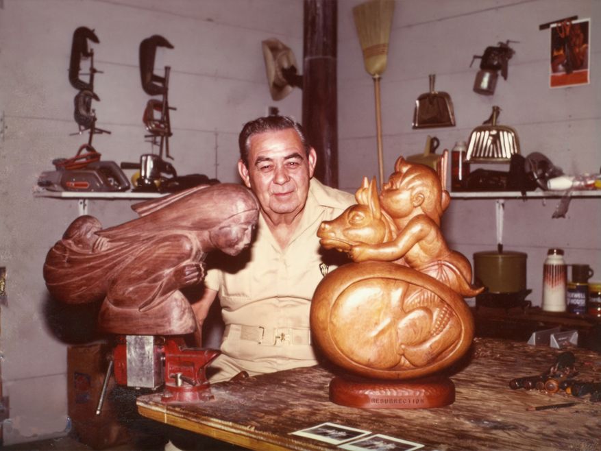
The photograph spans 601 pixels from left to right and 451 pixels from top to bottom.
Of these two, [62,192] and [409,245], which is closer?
[409,245]

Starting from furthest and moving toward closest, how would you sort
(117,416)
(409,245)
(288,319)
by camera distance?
(117,416) > (288,319) > (409,245)

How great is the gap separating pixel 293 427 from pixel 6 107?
350 centimetres

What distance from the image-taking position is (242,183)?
4809mm

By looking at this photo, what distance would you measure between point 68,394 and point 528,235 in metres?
3.51

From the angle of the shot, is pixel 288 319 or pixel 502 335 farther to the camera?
pixel 502 335

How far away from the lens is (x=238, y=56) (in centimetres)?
579

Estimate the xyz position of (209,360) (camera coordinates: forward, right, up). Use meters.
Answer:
(2.07, -0.28, -0.42)

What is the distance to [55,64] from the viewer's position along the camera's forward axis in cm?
458

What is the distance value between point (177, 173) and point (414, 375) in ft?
12.1

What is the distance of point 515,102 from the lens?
4.97 m

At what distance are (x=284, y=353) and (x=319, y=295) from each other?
3.25ft

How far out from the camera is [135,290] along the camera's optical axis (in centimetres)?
208

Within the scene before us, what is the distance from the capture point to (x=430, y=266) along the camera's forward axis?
6.80 ft

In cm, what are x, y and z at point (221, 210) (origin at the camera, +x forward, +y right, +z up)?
(210, -25, 5)

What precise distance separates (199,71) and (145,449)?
3227 millimetres

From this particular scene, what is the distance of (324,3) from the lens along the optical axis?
588 cm

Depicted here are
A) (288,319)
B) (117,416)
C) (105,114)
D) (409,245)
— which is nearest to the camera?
(409,245)

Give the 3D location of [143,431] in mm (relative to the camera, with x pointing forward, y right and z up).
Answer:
(2697, -639, -838)

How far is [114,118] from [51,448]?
240 centimetres

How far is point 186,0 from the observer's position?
17.7 ft

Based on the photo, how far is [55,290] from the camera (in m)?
2.17

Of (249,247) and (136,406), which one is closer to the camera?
(136,406)
